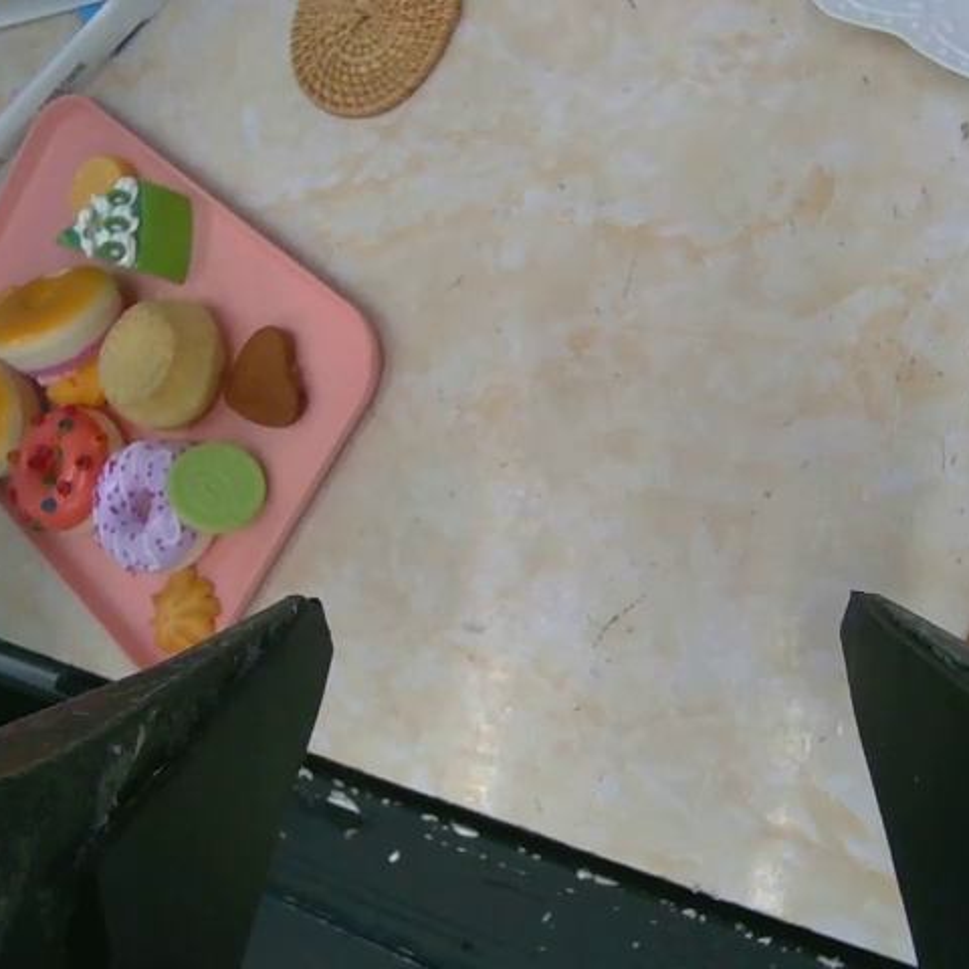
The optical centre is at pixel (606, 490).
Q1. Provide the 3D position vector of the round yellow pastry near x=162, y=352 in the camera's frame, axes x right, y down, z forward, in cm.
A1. [-21.4, -6.7, 41.9]

